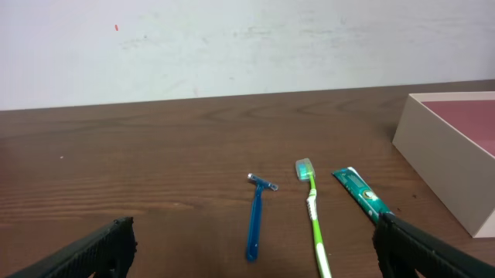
Prompt: Tell me the sideways distance I'd have to cover to line up with the teal toothpaste tube. Use centimeters.
Response: 14.7 cm right

Prompt: Ignoring left-right and up-down, how far ahead of the fingers along the gripper's axis is the teal toothpaste tube in centimeters?
Response: 15.9 cm

Prompt: How far off is the toothbrush near (305, 170) from the hand's fingertips in centimeters?
Response: 27.5 cm

Prompt: Left/right offset of the blue razor with respect to the end effector in centimeters?
Response: 2.1 cm right

